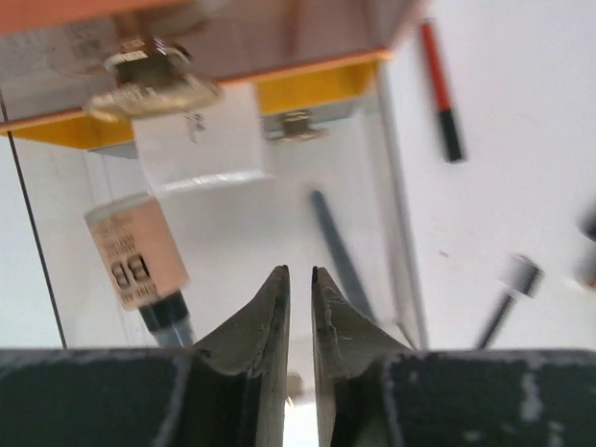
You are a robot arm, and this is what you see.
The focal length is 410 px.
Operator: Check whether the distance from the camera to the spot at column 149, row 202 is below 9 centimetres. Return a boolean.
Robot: false
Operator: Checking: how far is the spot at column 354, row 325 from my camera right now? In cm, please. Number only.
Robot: 9.1
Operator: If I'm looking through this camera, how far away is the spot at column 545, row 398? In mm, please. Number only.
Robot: 31
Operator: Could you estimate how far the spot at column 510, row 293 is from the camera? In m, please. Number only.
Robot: 0.313
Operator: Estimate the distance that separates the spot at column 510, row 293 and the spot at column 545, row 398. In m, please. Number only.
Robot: 0.320
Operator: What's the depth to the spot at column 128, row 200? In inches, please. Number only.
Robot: 8.0
